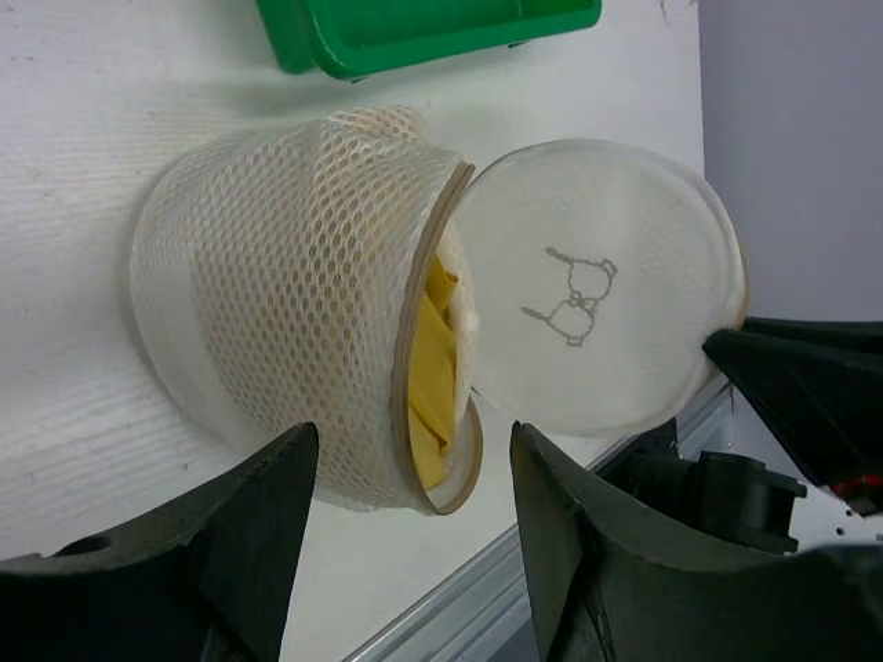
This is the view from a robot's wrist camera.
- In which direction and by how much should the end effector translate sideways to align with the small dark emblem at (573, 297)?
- 73 mm to the right
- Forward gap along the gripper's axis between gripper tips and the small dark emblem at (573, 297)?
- About 122 mm
